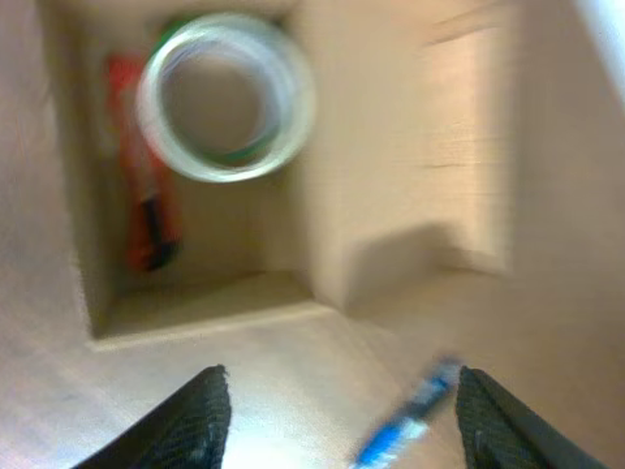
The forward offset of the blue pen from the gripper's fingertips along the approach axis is 21.8 cm.
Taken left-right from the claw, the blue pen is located 5.4 cm to the right.
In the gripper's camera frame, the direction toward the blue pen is down.
